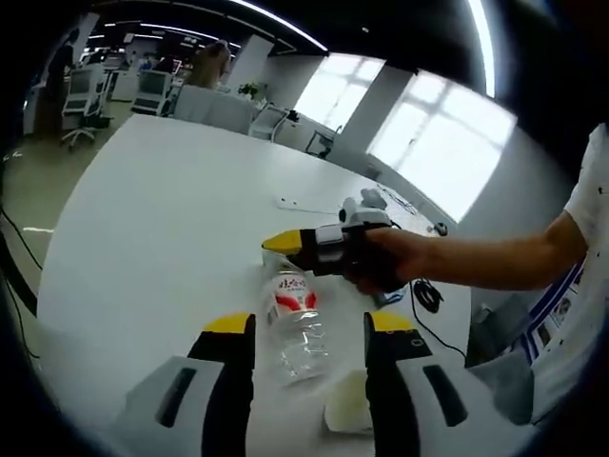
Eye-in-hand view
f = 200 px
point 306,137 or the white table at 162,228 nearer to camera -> the white table at 162,228
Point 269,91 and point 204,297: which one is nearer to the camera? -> point 204,297
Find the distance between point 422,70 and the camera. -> 6.8 ft
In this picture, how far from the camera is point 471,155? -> 5.9 ft
